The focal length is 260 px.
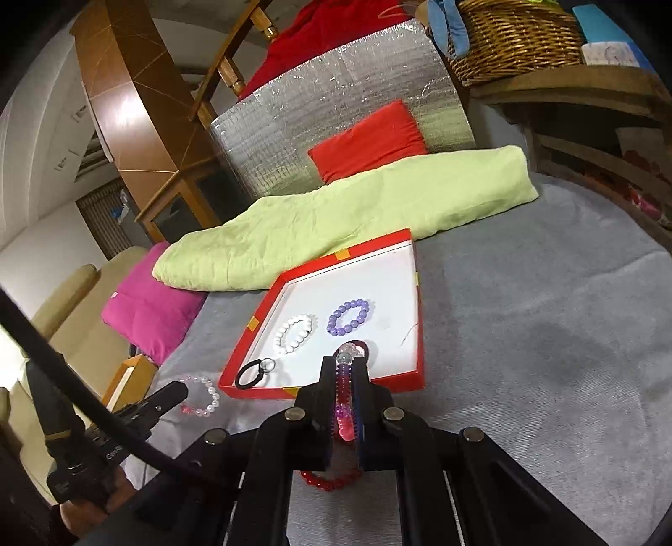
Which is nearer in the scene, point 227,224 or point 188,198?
point 227,224

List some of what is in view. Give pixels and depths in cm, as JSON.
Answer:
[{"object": "tray", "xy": [308, 367], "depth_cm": 29.6}]

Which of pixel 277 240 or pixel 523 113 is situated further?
pixel 523 113

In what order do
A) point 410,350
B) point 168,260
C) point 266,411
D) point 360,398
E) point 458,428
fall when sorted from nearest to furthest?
point 360,398 < point 458,428 < point 410,350 < point 266,411 < point 168,260

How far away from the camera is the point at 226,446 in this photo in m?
0.063

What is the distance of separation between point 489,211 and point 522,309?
219 millimetres

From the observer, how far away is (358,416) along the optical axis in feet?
0.263

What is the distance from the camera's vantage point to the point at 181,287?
1.899 ft

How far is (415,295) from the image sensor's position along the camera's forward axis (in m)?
0.307

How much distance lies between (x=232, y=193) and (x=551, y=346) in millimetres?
1226

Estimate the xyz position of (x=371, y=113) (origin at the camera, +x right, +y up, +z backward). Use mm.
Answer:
(114, 663, -761)

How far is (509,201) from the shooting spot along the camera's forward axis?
347 mm

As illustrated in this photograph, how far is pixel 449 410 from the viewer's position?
18.4 centimetres

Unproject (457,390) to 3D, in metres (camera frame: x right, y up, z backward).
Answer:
(0.100, -0.081, -0.195)

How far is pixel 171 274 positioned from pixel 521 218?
76.0cm

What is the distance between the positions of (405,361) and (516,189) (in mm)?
347

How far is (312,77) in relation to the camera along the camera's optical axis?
0.692 metres

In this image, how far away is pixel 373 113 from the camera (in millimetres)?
759
